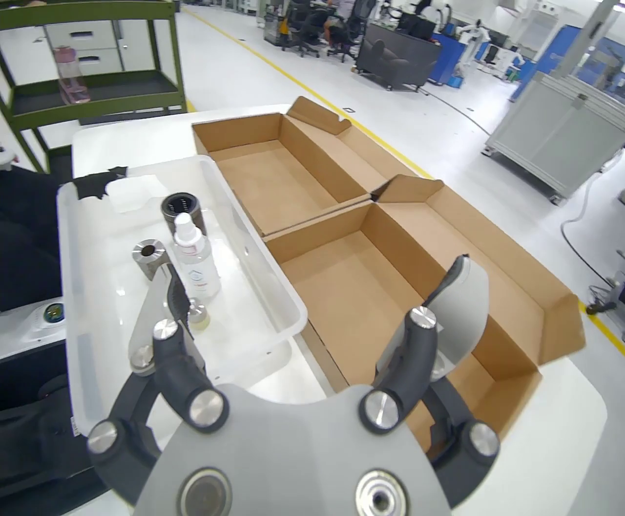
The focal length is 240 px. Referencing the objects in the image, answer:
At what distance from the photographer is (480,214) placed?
47.2cm

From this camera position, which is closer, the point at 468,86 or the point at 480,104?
the point at 480,104

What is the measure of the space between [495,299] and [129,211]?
0.57 meters

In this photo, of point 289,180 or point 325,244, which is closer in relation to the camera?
point 325,244

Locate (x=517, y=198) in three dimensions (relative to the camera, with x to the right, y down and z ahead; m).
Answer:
(1.773, -0.410, 1.858)

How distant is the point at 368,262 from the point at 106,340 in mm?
381

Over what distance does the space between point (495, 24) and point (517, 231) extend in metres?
5.72

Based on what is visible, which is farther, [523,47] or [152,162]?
[523,47]

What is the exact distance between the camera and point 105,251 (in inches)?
13.24

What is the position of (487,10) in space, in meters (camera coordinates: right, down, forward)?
(3.589, -4.679, 4.037)

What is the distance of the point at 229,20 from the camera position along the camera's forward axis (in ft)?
12.51

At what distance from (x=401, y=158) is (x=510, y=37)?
5.54 meters

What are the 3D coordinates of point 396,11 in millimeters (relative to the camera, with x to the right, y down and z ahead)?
(1140, -2961, 2721)

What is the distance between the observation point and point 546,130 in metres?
1.78

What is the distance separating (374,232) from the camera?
419 millimetres

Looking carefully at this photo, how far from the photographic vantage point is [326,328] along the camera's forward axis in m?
0.32

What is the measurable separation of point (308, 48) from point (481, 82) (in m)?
3.73

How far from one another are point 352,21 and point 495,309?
427.5 cm

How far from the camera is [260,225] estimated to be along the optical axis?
0.41 m

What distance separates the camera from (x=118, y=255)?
337mm

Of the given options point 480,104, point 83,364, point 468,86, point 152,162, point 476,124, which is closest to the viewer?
point 83,364

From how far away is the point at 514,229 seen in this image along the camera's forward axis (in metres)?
1.59

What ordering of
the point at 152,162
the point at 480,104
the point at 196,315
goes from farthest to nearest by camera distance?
the point at 480,104, the point at 152,162, the point at 196,315
